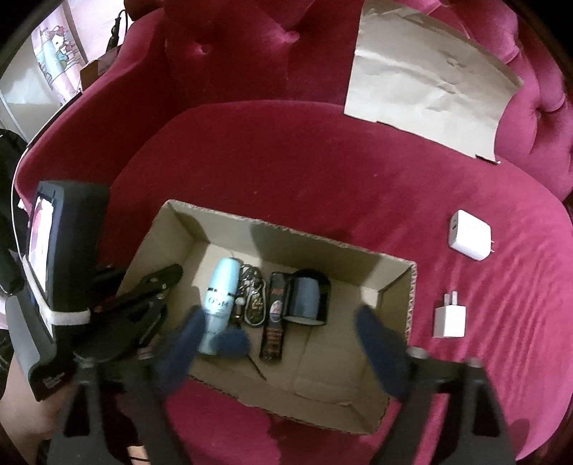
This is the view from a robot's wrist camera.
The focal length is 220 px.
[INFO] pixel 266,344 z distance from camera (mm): 170
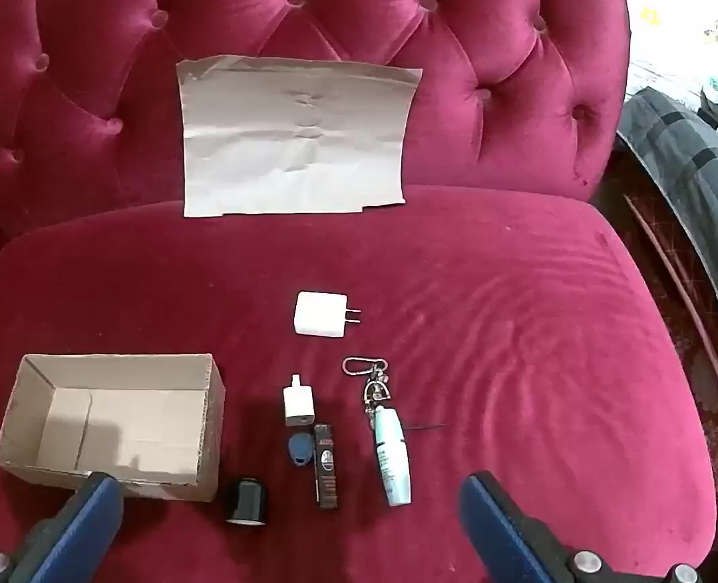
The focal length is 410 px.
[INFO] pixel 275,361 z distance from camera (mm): 408
